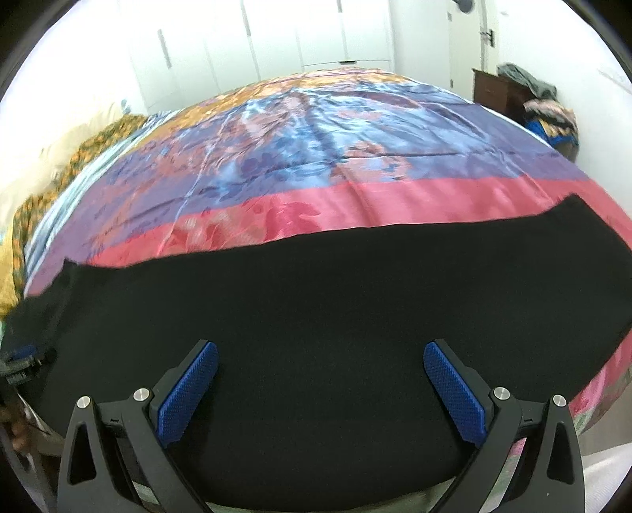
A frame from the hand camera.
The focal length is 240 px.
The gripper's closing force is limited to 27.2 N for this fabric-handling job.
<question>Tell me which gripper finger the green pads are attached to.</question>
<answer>Neither; the pads are blue.</answer>
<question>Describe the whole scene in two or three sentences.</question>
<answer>A wide-angle view shows a bed with a shiny, multicoloured cover, and a large piece of black fabric lies across the near side. Two dark gripper fingers with blue pads reach in from the bottom of the view. White cabinets, a door and a dark brown piece of furniture with folded cloth near it are in the background.</answer>
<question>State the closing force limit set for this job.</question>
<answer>27.2 N</answer>
<question>Depth estimate for the point near x=336, y=300, please.</question>
<answer>134 mm</answer>
<question>How much further away from here is pixel x=218, y=219 than pixel x=298, y=431?</question>
<answer>122 mm</answer>
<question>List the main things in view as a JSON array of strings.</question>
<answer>["black fabric", "multicoloured bed cover", "gripper fingers with blue pads", "white cabinets", "door", "dark brown furniture", "folded cloths"]</answer>
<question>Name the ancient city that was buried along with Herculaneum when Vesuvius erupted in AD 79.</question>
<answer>Pompeii</answer>
<question>Need to know how much deeper pixel x=215, y=118 is than pixel x=384, y=201.</question>
<answer>399 mm</answer>
